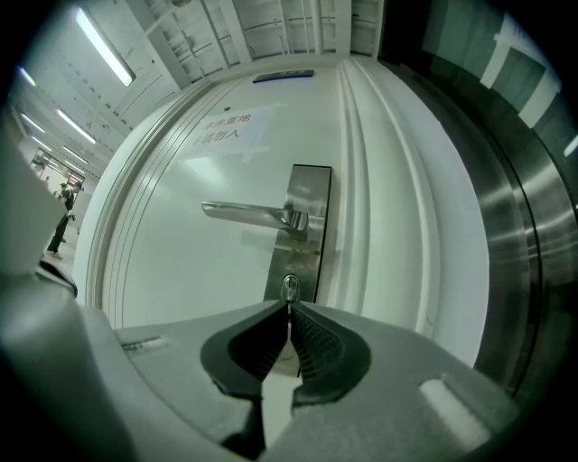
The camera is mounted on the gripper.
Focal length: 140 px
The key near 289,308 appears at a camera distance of 10cm.
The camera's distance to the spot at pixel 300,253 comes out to 17cm.
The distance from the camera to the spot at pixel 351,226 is 15cm.
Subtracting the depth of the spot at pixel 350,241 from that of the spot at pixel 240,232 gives 6cm.
